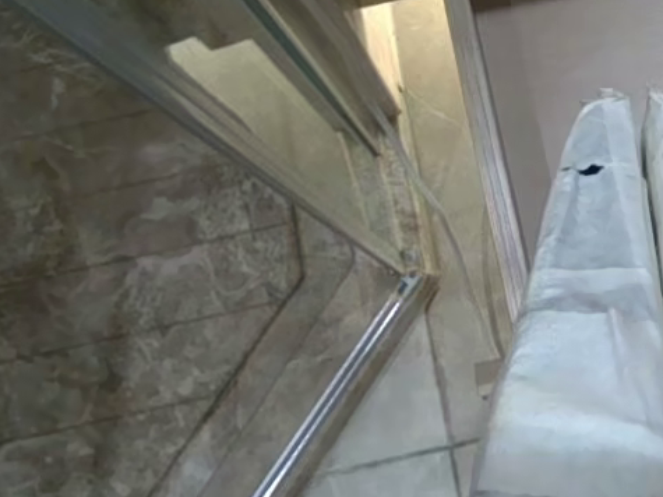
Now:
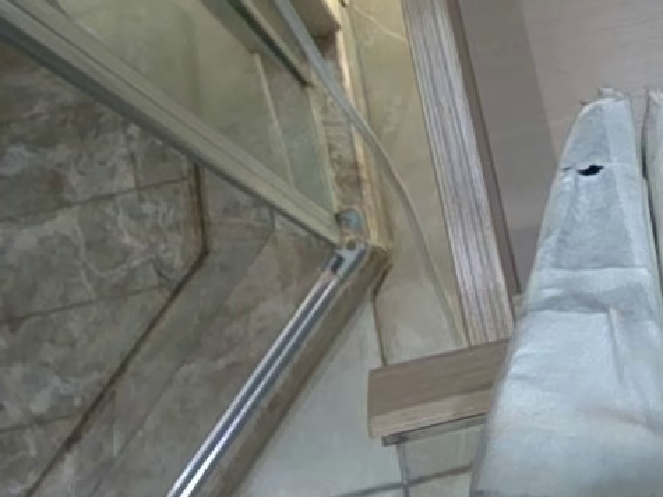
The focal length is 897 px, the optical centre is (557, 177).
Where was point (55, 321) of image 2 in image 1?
[193, 328]
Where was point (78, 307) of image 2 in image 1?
[210, 318]
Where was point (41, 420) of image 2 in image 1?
[186, 400]
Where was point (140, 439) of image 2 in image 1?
[259, 413]
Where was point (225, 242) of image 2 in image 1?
[316, 270]
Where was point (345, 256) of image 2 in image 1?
[408, 282]
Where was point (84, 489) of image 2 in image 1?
[220, 449]
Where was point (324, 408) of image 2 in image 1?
[390, 392]
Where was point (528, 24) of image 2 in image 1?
[546, 138]
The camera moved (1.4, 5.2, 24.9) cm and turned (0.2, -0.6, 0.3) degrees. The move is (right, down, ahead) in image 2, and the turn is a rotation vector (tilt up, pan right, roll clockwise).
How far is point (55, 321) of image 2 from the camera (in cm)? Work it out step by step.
In image 1: (193, 328)
Lens distortion: small
With the camera's turn undone = (193, 328) rotated by (-0.2, 0.6, -0.3) degrees = (204, 332)
Disparity in x = 204 − 55 = 149 px
Pixels from centre = 204 − 557 = -353 px
Depth = (focal length × move right − pixels from centre × move ahead) ÷ disparity = (897 × 1.4 − (-353) × 24.9) ÷ 149 = (1255.8 − (-8789.7)) ÷ 149 = 10045.5 ÷ 149 = 67.4 cm
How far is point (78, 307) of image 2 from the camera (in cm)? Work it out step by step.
In image 1: (210, 318)
Lens distortion: small
With the camera's turn undone = (210, 318) rotated by (-0.2, 0.6, -0.3) degrees = (221, 322)
Disparity in x = 221 − 78 = 143 px
Pixels from centre = 221 − 557 = -336 px
Depth = (focal length × move right − pixels from centre × move ahead) ÷ disparity = (897 × 1.4 − (-336) × 24.9) ÷ 143 = (1255.8 − (-8366.4)) ÷ 143 = 9622.2 ÷ 143 = 67.3 cm
